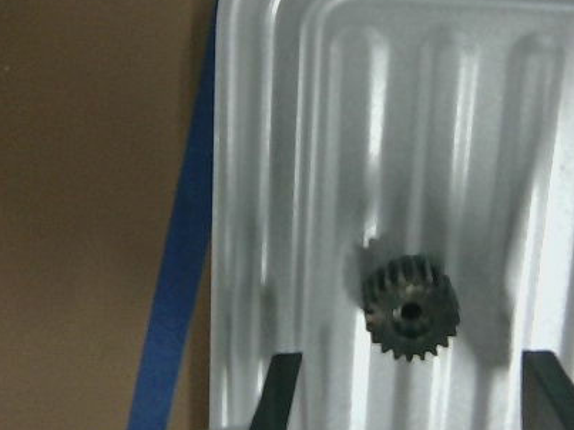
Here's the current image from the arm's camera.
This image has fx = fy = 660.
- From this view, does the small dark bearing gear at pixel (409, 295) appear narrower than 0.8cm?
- No.
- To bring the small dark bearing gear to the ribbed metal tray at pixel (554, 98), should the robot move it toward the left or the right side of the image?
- Right.
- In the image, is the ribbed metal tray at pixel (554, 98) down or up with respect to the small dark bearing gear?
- Up.
